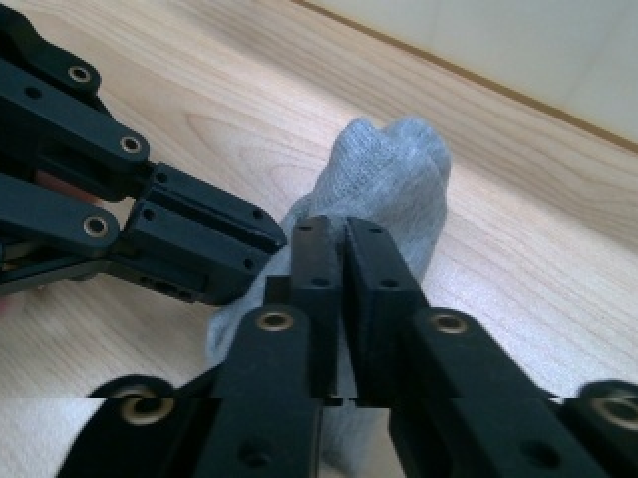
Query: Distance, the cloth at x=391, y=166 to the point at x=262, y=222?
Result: 3.8 centimetres
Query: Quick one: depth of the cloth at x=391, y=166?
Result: 9.2 centimetres
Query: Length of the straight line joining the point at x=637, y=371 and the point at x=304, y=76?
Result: 15.7 centimetres
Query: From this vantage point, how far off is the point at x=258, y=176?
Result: 16.2 centimetres
